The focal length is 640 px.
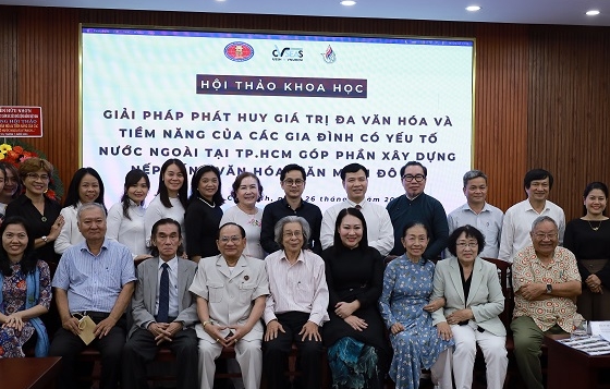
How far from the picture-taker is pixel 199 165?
5.81 m

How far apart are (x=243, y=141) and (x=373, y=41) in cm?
152

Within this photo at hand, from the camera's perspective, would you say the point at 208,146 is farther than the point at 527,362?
Yes

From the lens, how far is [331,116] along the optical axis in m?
5.91

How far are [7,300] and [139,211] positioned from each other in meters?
1.06

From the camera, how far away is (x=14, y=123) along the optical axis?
537 cm

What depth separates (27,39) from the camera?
5787mm

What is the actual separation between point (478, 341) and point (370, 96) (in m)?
2.77

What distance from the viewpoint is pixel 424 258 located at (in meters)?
4.07

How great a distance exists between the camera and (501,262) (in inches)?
169

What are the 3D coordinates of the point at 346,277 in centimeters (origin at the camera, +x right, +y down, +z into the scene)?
(27, 53, 404)

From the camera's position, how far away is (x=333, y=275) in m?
4.07

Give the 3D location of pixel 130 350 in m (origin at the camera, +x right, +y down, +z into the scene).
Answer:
(-1.00, 0.89, 3.70)

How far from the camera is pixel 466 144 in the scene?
6.01 meters

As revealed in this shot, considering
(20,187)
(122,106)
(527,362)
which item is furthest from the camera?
(122,106)

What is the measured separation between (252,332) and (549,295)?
1.90 metres

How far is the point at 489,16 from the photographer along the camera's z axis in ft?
18.4

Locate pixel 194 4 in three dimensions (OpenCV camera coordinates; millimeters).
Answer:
(-929, -1600, 5488)

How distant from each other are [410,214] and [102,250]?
2.12 m

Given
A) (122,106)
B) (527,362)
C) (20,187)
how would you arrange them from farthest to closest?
(122,106) > (20,187) > (527,362)

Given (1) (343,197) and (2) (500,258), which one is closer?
(2) (500,258)

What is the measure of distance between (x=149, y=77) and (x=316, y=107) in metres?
1.51

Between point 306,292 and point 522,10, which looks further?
point 522,10
